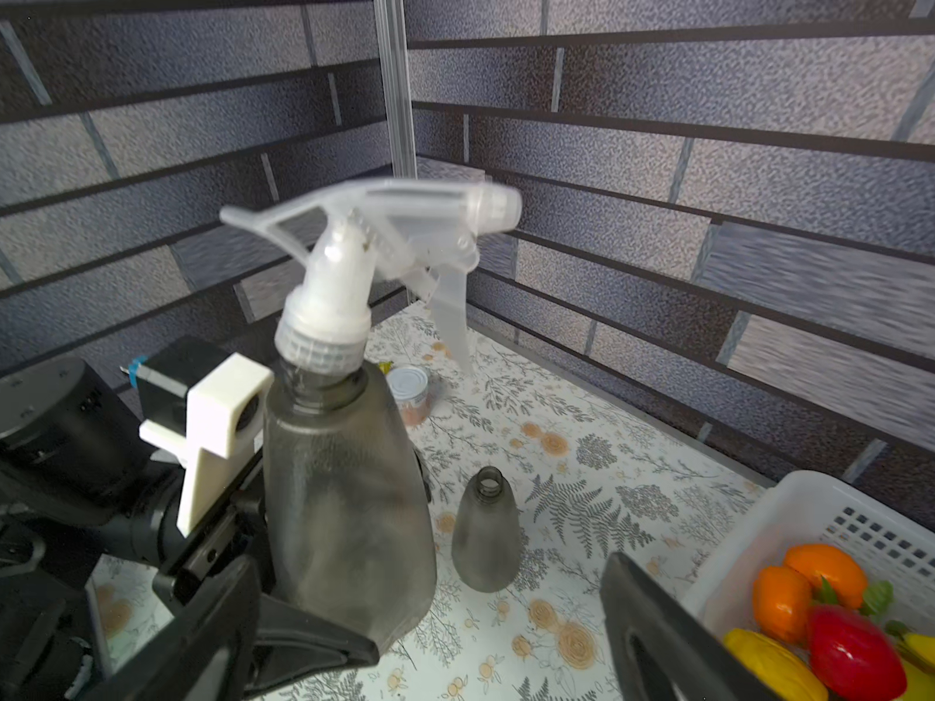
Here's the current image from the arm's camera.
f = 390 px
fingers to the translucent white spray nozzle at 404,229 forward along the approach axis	2.8 inches
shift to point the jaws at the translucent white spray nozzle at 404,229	0.3 inches to the left, then 2.5 inches up
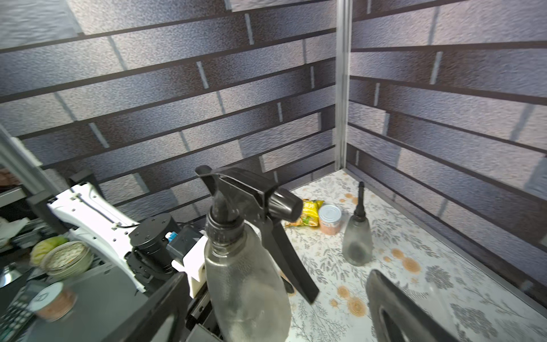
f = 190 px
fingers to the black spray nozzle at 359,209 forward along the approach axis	13.0 inches
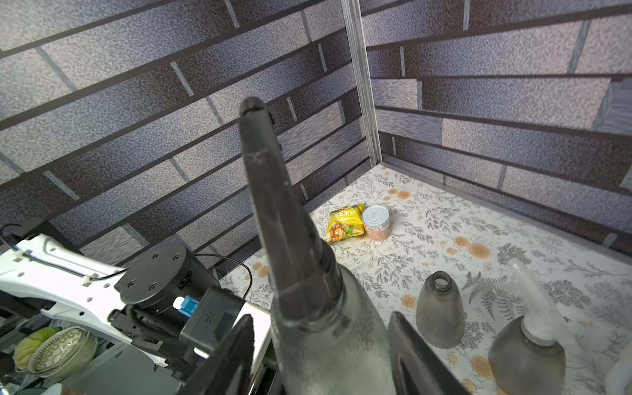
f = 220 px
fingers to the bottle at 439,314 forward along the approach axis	7.1 inches
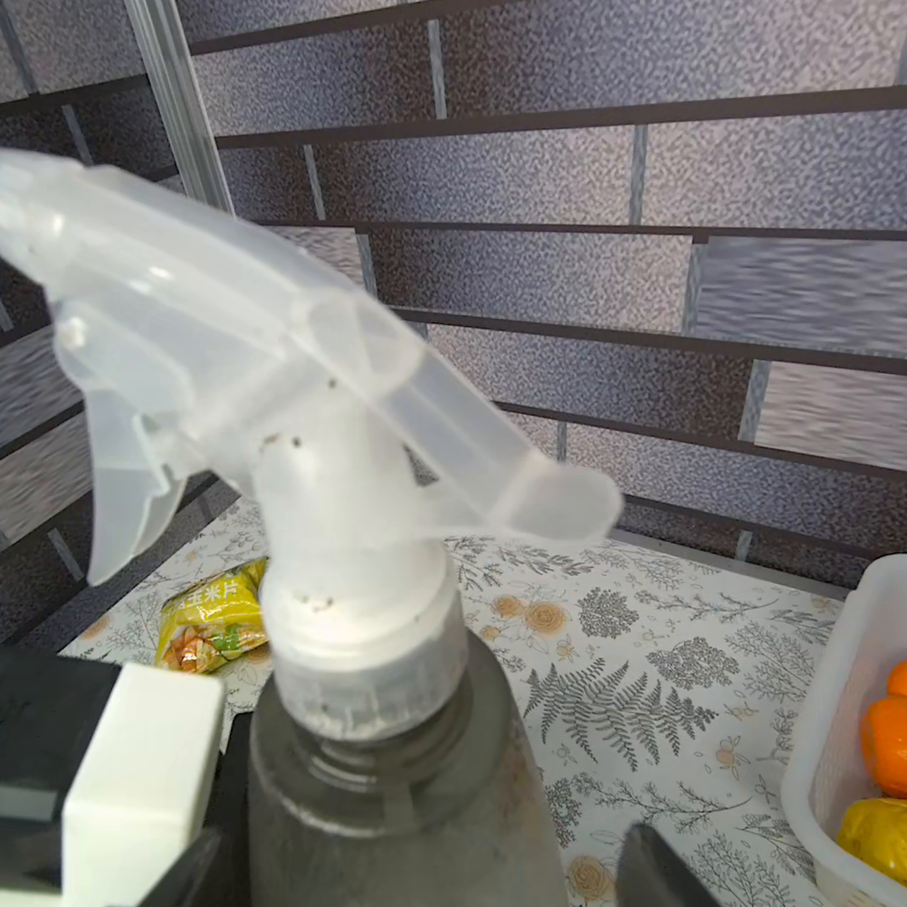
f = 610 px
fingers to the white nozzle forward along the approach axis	0.4 inches
